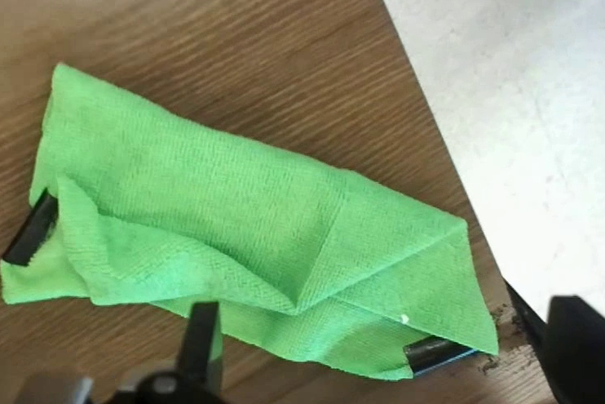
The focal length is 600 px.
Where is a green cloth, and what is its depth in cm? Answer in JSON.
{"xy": [209, 216], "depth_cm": 30.8}
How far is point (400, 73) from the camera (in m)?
0.336
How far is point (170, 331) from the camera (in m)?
0.345
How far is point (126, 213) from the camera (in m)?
0.301
